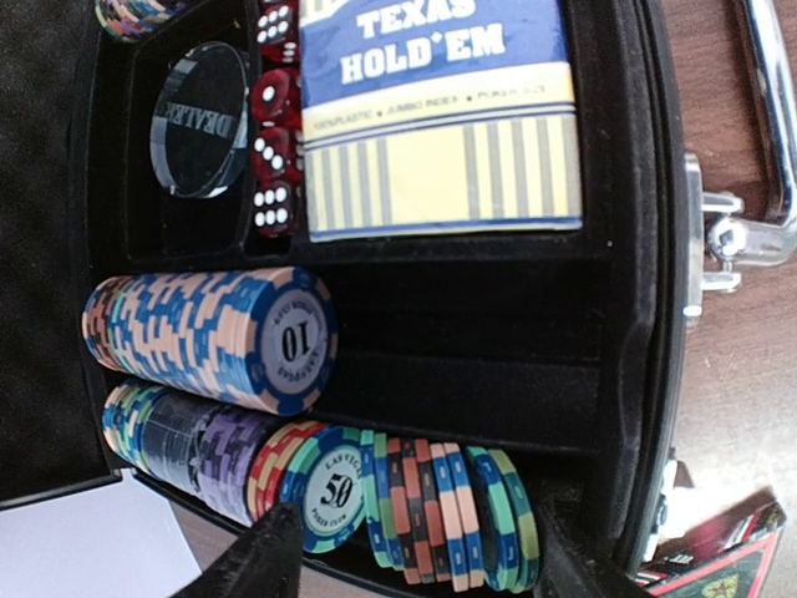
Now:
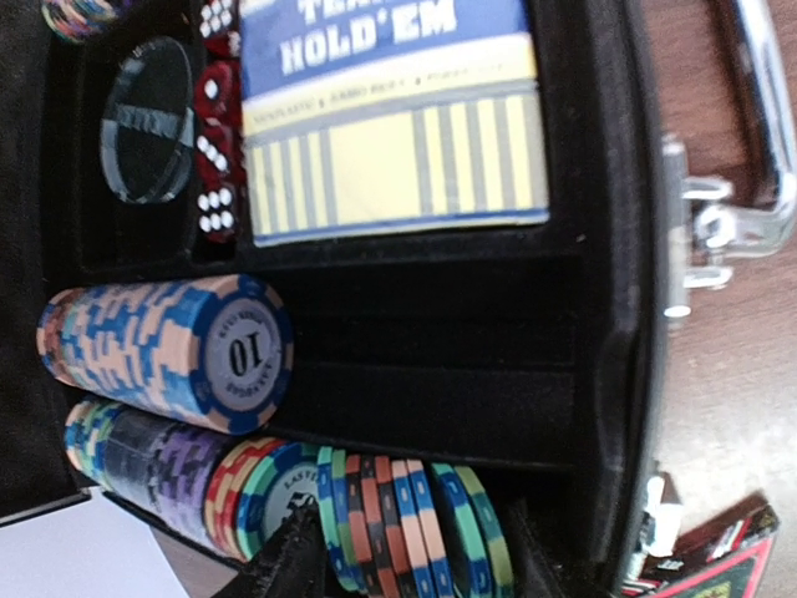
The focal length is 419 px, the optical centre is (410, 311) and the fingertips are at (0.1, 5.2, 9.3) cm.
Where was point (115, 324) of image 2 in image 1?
[168, 309]
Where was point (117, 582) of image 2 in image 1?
[137, 565]
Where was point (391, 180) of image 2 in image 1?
[443, 185]
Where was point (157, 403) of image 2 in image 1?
[208, 384]
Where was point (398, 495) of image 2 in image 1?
[436, 473]
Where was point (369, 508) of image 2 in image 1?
[409, 485]
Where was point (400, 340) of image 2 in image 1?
[440, 333]
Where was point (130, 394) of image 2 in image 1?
[180, 375]
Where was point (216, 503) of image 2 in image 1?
[259, 481]
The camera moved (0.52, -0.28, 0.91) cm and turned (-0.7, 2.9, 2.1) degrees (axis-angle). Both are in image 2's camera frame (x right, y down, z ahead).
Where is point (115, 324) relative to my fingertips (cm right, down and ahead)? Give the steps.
Match in image 1: (168, 309)
Lens distortion: too large to triangulate
Estimated depth ≈ 9.4 cm
Right of the camera ≈ -8.0 cm
Down from the camera ≈ 0.4 cm
Offset = (right, down, depth) − fingertips = (-8.0, 0.4, 9.4) − (0.1, 5.2, 9.3) = (-8.1, -4.8, 0.1) cm
Would the fingertips close on that exact spot? no
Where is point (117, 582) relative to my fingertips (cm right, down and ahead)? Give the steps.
Match in image 1: (137, 565)
Lens distortion: too large to triangulate
Estimated depth ≈ 18.5 cm
Right of the camera ≈ -18.8 cm
Down from the camera ≈ 17.4 cm
Offset = (right, down, depth) − fingertips = (-18.8, 17.4, 18.5) − (0.1, 5.2, 9.3) = (-18.9, 12.2, 9.2) cm
Would the fingertips close on that exact spot? no
